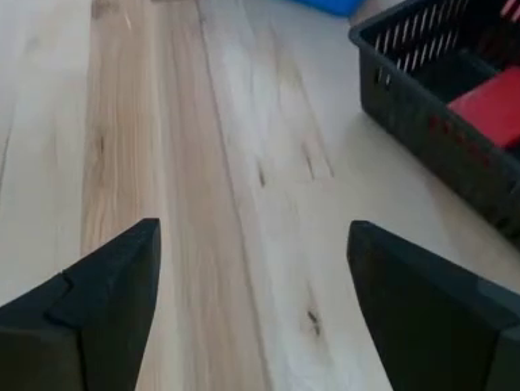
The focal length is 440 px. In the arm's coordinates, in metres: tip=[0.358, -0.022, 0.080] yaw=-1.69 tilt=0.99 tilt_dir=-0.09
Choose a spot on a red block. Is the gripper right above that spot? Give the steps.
Red block: pixel (517, 100)
Going straight down, the gripper lands at: (248, 339)
Offset right in the picture ≈ 0.146 m
Offset up in the picture ≈ 0.112 m
Picture right, in the arm's axes = (cos(yaw), sin(yaw)) = (cos(-1.69), sin(-1.69)) = (-0.119, -0.993)
Picture up, in the arm's axes = (-sin(yaw), cos(yaw)) = (0.993, -0.119)
Move = offset right × picture right + offset up × picture up = 0.146 × (-0.119, -0.993) + 0.112 × (0.993, -0.119) = (0.094, -0.158) m
New position = tip + move = (0.358, -0.022) + (0.094, -0.158) = (0.452, -0.180) m
Distance to move = √(0.094² + (-0.158)²) = 0.184 m
Lined up (within 0.02 m)? 0.184 ≥ 0.02, so no
